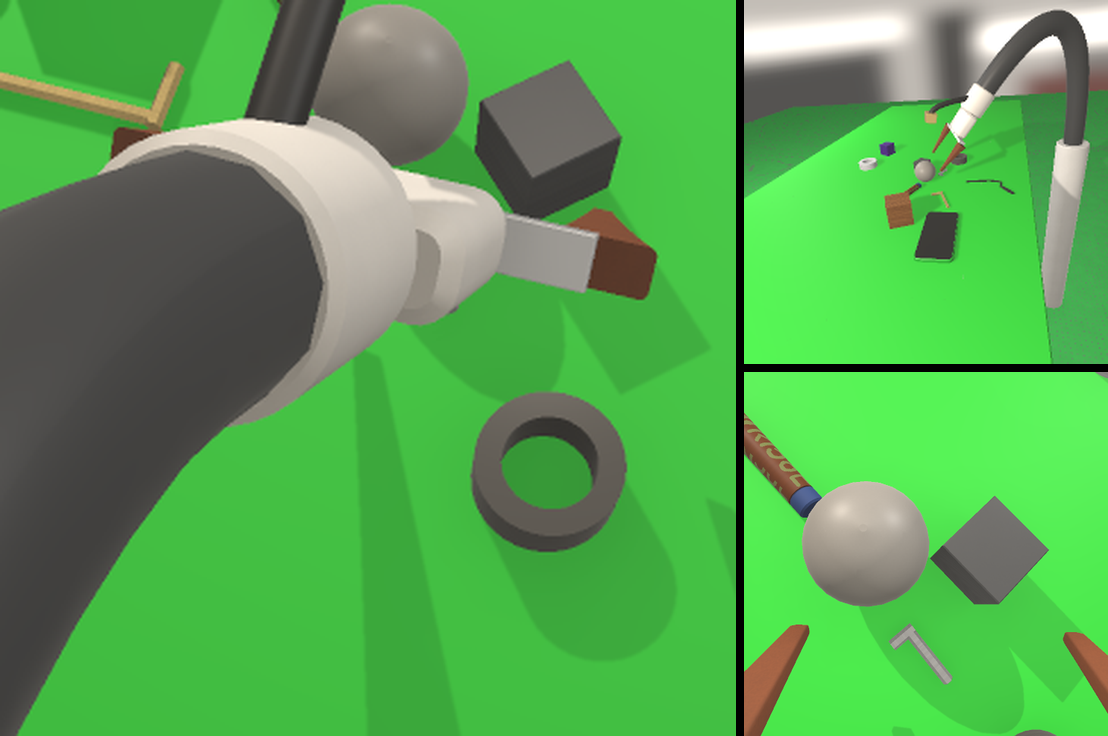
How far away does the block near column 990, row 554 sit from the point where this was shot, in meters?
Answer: ~0.126 m
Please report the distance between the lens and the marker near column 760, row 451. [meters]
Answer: ~0.140 m
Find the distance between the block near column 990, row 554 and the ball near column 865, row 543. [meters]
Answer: ~0.058 m
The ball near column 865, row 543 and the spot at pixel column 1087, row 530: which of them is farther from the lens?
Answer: The spot at pixel column 1087, row 530
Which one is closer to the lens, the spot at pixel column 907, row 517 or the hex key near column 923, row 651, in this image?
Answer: The spot at pixel column 907, row 517
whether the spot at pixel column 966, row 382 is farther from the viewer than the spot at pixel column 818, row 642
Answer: Yes
